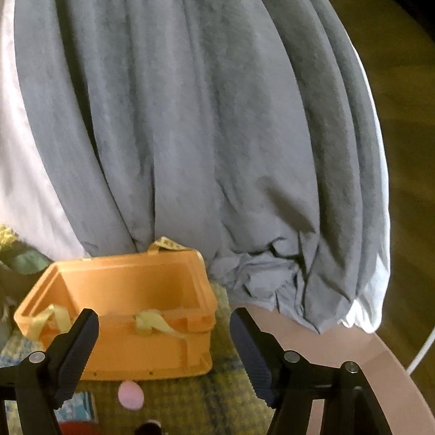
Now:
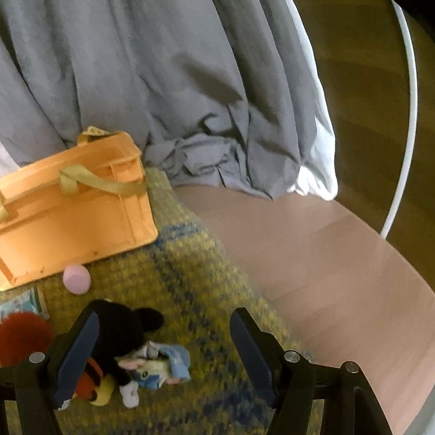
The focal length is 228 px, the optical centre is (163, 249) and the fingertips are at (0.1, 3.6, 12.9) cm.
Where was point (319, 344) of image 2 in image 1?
out of view
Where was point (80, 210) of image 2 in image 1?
[146, 341]
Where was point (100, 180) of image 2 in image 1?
[174, 332]
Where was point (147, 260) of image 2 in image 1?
[197, 389]
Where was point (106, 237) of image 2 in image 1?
[163, 362]
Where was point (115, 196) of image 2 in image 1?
[182, 337]
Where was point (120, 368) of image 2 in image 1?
out of view
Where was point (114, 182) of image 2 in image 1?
[186, 332]
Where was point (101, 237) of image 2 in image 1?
[159, 361]
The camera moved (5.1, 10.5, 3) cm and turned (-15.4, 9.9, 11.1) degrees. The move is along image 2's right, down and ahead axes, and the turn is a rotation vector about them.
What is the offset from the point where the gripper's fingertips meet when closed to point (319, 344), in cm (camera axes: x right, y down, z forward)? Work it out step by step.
In image 1: out of view, so can't triangulate
Depth by eye ~ 18.5 cm
Right of the camera ~ 16.6 cm
Down from the camera ~ 10.1 cm
Offset = (right, down, depth) - fingertips = (16.6, 10.1, 18.5) - (0.1, 3.6, 12.9) = (16.5, 6.5, 5.6) cm
Between the fingers? no
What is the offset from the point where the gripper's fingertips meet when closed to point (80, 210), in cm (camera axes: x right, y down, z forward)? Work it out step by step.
In image 1: (146, 341)
Lens distortion: too large to triangulate
Depth by eye ~ 28.4 cm
Right of the camera ~ -11.1 cm
Down from the camera ~ -5.3 cm
Offset = (right, down, depth) - fingertips = (-11.1, -5.3, 28.4) - (0.1, 3.6, 12.9) = (-11.2, -8.9, 15.5) cm
Between the fingers? no
